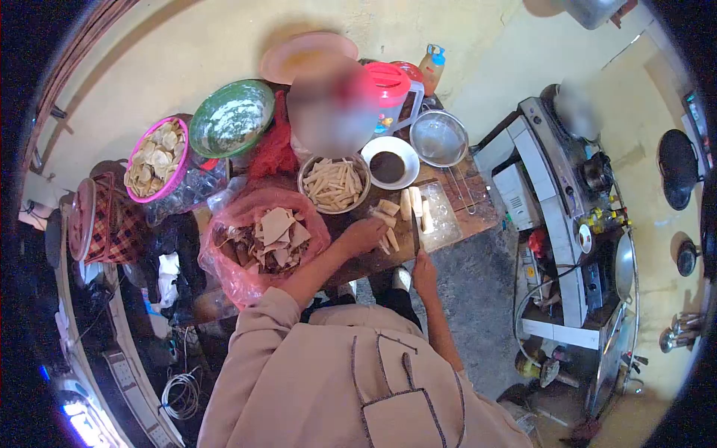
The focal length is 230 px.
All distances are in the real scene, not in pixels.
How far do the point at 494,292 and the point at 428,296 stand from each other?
118.4 centimetres

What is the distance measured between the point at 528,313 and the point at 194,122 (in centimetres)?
212.9

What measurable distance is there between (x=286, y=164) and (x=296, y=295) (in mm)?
304

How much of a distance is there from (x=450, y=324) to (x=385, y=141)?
4.058ft

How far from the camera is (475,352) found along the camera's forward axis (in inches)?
51.07

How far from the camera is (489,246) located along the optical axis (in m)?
1.402

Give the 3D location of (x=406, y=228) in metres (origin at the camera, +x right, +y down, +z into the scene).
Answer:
(0.101, 0.009, 0.604)

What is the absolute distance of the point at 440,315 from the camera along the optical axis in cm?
44.7

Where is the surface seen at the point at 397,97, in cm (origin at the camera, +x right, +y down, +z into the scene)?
(6.7, -29.6, 47.0)

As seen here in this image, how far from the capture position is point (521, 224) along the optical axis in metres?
1.345

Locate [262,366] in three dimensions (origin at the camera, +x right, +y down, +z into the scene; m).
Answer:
(-0.122, 0.163, 0.209)

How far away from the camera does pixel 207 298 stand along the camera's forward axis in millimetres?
493

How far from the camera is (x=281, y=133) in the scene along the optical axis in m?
0.506

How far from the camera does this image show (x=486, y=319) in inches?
52.49

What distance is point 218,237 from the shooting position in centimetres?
52.4

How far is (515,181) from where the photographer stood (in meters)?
1.294
